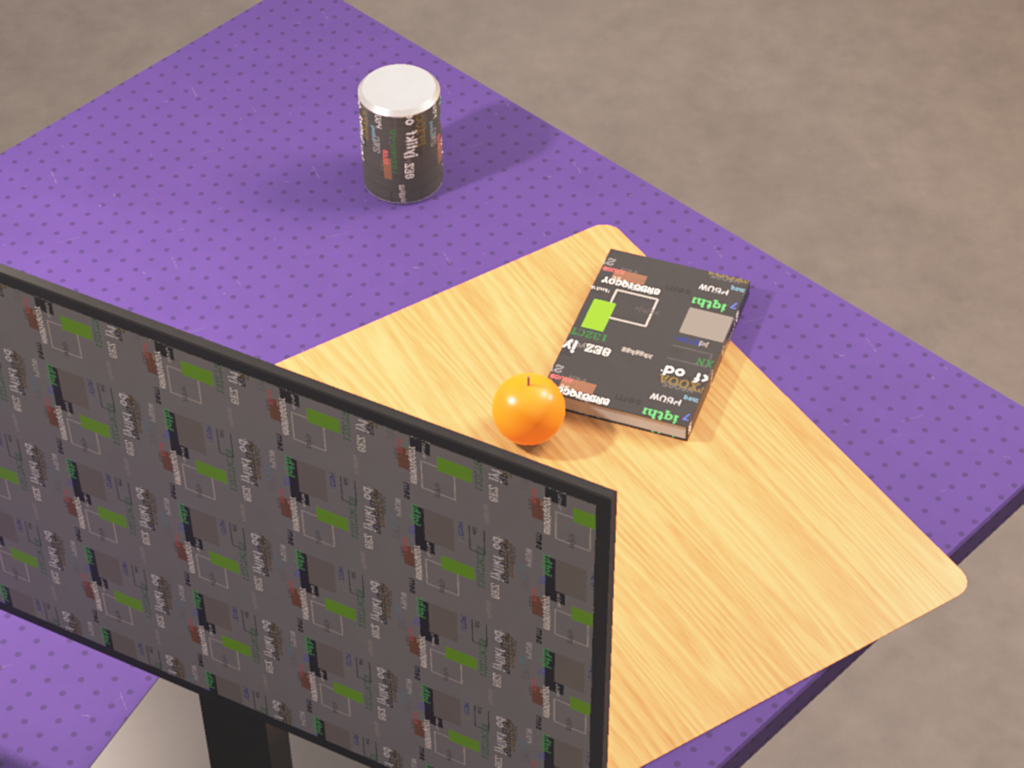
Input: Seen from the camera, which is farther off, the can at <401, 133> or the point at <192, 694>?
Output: the can at <401, 133>
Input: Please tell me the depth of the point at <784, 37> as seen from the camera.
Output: about 3.85m
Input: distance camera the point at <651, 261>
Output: about 2.10m
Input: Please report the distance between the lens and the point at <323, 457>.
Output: about 1.39m
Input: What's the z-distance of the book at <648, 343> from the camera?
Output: about 2.03m
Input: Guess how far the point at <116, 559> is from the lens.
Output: about 1.58m
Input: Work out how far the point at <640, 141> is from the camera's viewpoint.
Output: about 3.67m
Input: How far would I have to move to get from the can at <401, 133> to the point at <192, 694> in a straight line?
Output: about 0.59m
